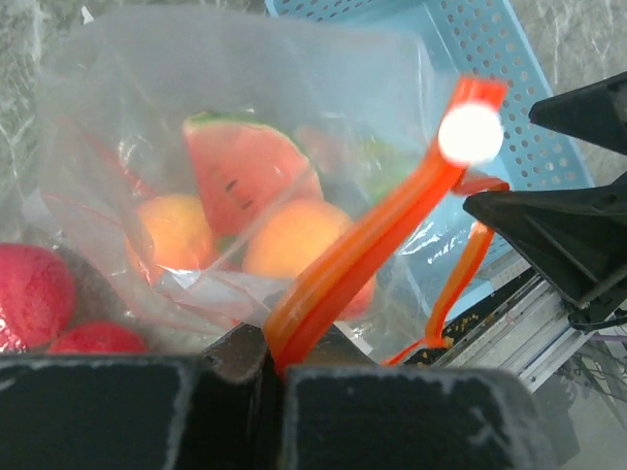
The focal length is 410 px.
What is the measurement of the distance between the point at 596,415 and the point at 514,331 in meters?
0.828

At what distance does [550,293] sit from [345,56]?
13.41 inches

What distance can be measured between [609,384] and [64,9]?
49.30 inches

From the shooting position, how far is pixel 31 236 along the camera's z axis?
320mm

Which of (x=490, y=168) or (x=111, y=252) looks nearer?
(x=111, y=252)

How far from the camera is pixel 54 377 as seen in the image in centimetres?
3.5

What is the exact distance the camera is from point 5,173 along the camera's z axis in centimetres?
31.8

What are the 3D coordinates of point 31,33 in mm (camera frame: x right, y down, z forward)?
(-233, -167, 331)

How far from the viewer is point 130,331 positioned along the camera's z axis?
0.322m

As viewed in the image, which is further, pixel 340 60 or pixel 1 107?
pixel 340 60

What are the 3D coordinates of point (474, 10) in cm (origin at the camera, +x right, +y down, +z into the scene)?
(15.5, -21.5, 38.5)

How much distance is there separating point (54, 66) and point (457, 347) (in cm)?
45.8

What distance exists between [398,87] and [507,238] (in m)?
0.243

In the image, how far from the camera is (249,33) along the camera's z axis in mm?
369

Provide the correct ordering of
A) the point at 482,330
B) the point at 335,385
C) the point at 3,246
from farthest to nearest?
1. the point at 482,330
2. the point at 3,246
3. the point at 335,385

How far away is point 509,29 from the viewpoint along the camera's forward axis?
1.197ft

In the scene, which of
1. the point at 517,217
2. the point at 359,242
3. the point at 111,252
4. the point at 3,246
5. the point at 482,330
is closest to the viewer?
the point at 359,242

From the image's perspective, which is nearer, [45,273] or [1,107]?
[45,273]

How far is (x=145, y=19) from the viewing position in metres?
0.354

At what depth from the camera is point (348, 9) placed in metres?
0.383

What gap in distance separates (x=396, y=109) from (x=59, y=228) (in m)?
0.325

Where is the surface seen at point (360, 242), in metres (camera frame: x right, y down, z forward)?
(0.011, 0.002, 0.091)

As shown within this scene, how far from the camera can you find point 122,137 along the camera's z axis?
342 millimetres
